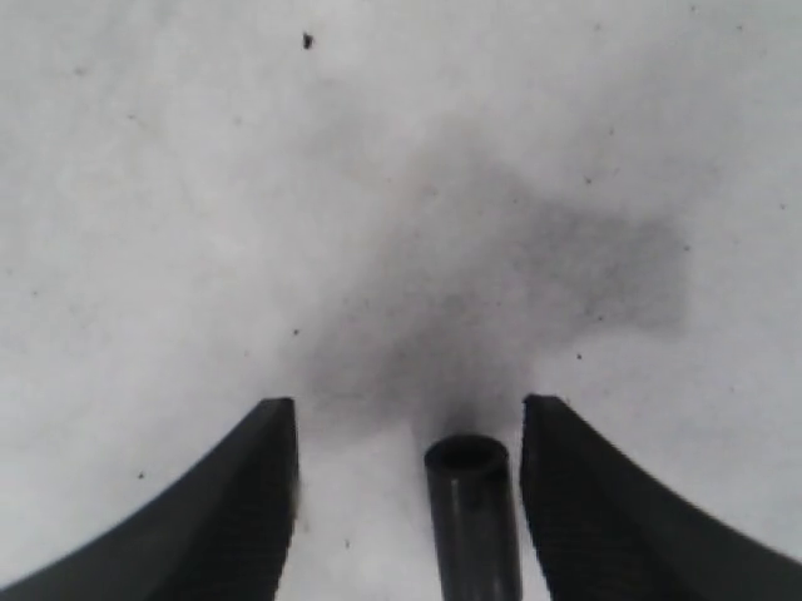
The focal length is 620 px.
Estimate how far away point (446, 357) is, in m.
0.135
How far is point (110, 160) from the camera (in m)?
0.123
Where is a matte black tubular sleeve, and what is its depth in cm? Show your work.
Position in the image: (473, 518)
Endpoints: (433, 524), (514, 514)
Apparent size = √((514 − 433)² + (524 − 514)²) = 82 px
Actual size ≈ 1.7 cm
Distance from the camera = focal length × actual size ÷ apparent size = 620 × 1.7 ÷ 82 = 12.9 cm
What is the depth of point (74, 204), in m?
0.124
